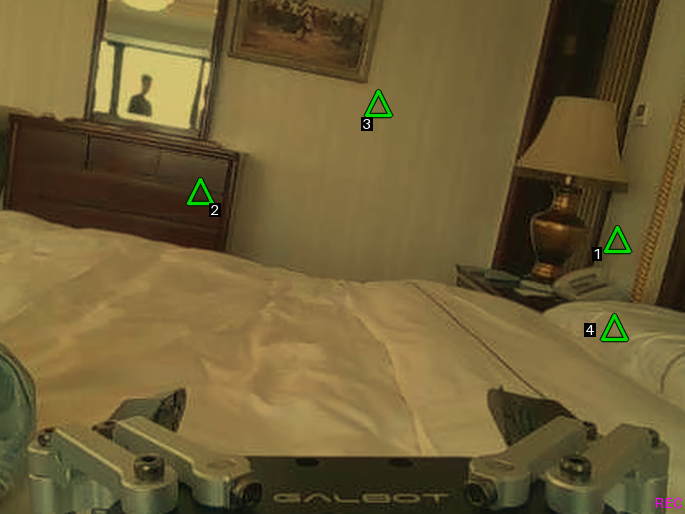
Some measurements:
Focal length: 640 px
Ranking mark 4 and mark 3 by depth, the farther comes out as mark 3.
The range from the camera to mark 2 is 3.25 m.
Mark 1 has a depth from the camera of 2.57 m.
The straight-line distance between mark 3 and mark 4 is 2.39 m.
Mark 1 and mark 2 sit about 1.96 m from each other.
